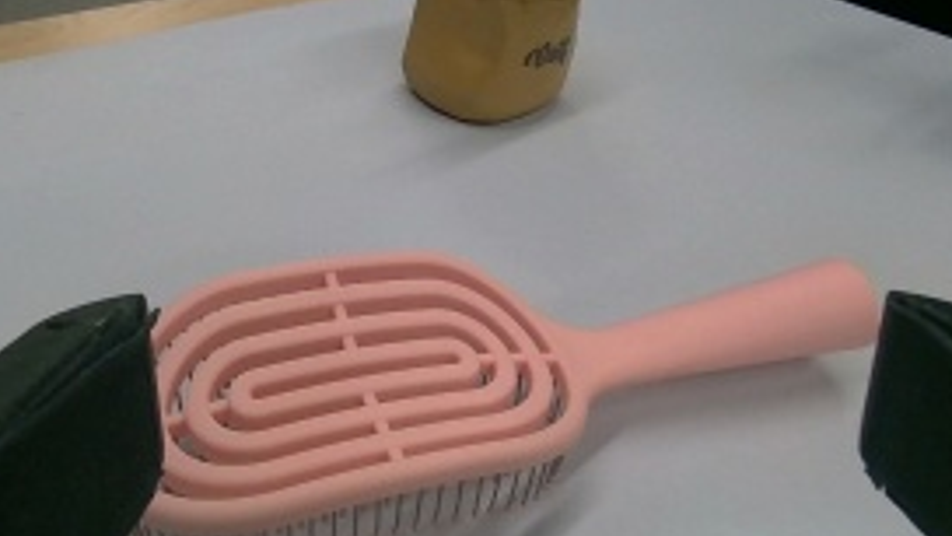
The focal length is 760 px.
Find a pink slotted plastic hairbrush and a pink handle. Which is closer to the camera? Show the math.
Pink slotted plastic hairbrush: pixel (376, 394), depth ≈ 17.9 cm
Pink handle: pixel (803, 313), depth ≈ 22.7 cm
Comparison: 17.9 < 22.7
Closer: pink slotted plastic hairbrush
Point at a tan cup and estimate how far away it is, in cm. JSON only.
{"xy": [488, 47], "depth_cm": 33.7}
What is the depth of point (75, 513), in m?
0.072
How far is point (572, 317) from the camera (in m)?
0.259
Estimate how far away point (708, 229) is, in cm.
31.2
